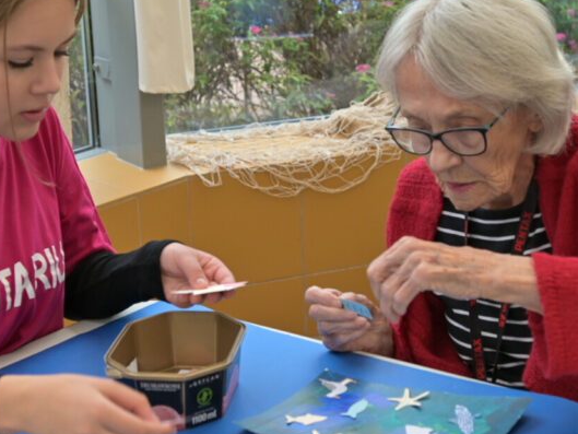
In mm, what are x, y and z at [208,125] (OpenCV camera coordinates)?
(-272, -309, 3575)

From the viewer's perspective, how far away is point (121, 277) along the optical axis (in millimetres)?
1766

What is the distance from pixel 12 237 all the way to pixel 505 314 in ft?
2.62

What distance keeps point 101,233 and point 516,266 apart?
877 millimetres

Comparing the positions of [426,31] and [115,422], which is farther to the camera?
[426,31]

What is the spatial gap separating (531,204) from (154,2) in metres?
1.70

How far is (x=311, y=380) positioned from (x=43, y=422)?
1.52 feet

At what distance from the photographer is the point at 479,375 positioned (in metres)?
1.74

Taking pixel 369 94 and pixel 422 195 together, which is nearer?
pixel 422 195

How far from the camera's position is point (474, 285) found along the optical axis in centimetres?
134

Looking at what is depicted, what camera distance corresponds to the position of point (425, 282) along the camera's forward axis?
4.45 ft

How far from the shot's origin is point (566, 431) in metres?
1.34

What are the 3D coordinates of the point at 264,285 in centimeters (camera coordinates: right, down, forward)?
(-8, 22, 340)

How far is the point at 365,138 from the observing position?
3485mm

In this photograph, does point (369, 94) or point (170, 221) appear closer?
point (170, 221)

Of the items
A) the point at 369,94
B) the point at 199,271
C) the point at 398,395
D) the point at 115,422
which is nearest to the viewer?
the point at 115,422

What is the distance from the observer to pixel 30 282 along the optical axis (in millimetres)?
1688

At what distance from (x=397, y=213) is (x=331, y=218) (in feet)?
5.22

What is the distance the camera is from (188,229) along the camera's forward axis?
323cm

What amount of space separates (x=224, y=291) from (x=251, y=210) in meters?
1.66

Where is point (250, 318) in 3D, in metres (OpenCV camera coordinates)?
(-0.12, 0.33, 3.41)

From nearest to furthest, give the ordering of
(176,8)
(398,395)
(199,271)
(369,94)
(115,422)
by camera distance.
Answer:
1. (115,422)
2. (398,395)
3. (199,271)
4. (176,8)
5. (369,94)

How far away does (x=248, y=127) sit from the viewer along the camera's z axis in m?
3.61
